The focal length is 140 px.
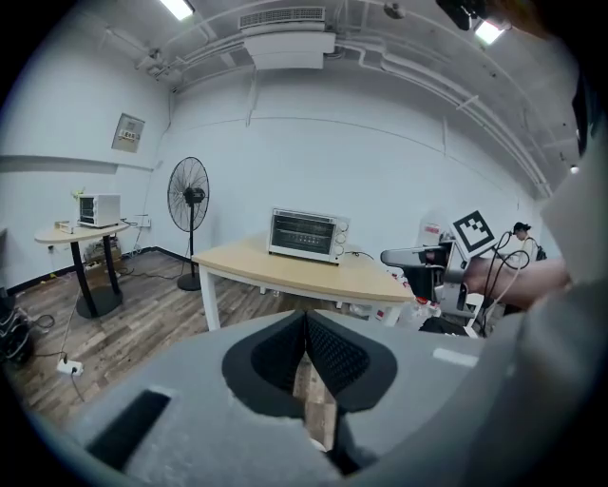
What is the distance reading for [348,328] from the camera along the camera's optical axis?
0.250 ft

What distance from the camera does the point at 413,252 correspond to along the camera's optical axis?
197 millimetres

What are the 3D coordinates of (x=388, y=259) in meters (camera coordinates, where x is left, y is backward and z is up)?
(-0.151, -0.233, -0.032)

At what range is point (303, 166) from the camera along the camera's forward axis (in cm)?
151.2

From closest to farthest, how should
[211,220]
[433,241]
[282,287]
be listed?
[282,287] < [433,241] < [211,220]

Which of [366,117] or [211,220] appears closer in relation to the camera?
[366,117]

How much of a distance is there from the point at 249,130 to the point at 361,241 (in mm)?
1947

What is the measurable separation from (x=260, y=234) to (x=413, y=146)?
208.3 cm

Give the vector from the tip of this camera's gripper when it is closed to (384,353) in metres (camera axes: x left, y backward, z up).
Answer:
(-0.029, 0.060, 0.002)

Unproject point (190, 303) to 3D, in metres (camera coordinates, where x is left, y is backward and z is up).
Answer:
(1.132, -1.152, -0.628)

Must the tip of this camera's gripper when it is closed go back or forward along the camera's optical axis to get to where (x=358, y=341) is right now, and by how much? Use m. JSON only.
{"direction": "back", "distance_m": 0.048}

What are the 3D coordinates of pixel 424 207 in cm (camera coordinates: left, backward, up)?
(-148.5, -143.5, 41.3)

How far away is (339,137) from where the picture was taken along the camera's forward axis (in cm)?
141.3

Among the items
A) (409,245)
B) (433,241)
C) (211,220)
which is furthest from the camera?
(211,220)

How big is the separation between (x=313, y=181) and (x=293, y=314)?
1.608 m

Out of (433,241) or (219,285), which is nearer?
(433,241)

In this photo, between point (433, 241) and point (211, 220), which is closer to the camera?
point (433, 241)

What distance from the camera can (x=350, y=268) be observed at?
75.4 centimetres

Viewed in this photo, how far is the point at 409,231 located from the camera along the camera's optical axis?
59.30 inches

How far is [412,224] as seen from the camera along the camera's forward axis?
4.884 ft

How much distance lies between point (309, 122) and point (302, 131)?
15.3 centimetres

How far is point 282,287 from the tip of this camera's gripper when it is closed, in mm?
481

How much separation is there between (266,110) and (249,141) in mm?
473

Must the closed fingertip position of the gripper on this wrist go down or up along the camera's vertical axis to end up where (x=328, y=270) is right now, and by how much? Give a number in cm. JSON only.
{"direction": "down", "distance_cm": 8.9}

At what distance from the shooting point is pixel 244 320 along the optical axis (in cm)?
116.7

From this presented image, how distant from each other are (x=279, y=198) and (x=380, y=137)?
1415mm

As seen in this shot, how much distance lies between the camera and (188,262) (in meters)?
1.931
